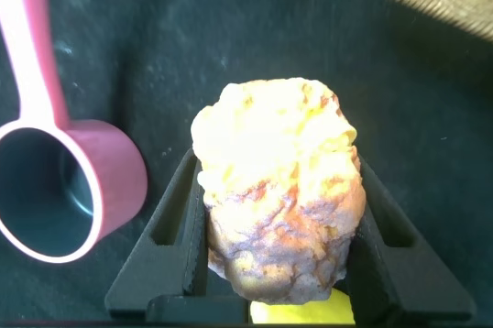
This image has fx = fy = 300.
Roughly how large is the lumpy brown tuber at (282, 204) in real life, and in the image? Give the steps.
Physical size ~ 8.2 cm
Edges: (266, 79), (296, 304)
Apparent size = sqrt((296 - 266)**2 + (304 - 79)**2) = 227 px
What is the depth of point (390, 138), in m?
0.164
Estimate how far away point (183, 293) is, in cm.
7.7
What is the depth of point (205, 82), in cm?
18.5
